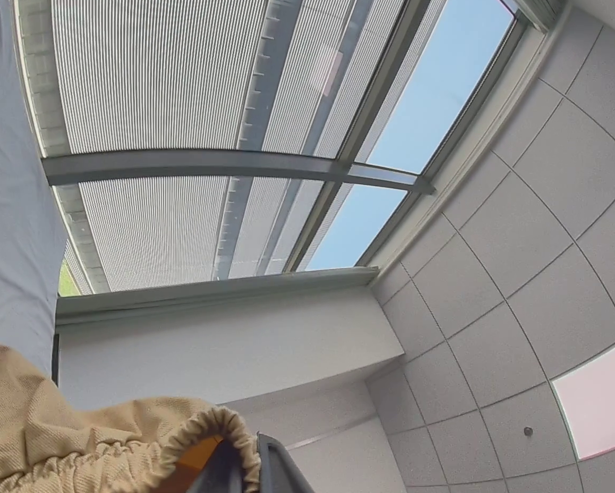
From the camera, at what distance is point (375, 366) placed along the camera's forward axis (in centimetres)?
251.0

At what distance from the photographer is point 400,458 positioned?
2407mm

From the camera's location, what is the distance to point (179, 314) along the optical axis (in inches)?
73.59

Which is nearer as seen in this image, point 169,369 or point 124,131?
point 124,131

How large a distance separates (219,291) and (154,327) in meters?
0.559

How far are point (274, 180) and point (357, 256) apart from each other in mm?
1484

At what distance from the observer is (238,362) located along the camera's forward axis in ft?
6.047

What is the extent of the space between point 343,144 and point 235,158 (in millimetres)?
720

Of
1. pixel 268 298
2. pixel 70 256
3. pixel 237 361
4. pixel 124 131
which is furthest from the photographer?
pixel 268 298

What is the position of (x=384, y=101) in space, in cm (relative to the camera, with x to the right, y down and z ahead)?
(49.0, -87.8, 163.5)

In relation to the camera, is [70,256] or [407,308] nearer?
[70,256]

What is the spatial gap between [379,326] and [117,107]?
2.684 meters

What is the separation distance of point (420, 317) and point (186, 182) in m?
2.216

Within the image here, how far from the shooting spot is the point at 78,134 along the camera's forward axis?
0.971 meters

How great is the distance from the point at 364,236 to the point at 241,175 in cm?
151.7

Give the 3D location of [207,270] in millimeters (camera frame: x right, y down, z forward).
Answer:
(-740, 170, 1956)

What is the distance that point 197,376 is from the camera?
1646 mm

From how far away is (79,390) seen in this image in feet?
3.986

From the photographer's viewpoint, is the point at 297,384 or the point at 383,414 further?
the point at 383,414

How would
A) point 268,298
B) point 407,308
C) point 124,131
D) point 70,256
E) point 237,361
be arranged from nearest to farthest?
point 124,131 < point 70,256 < point 237,361 < point 268,298 < point 407,308

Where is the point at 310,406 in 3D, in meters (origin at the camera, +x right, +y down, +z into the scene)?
(0.085, 1.576, 2.482)

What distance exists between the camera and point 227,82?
1170 mm

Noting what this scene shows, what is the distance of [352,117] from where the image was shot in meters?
1.650
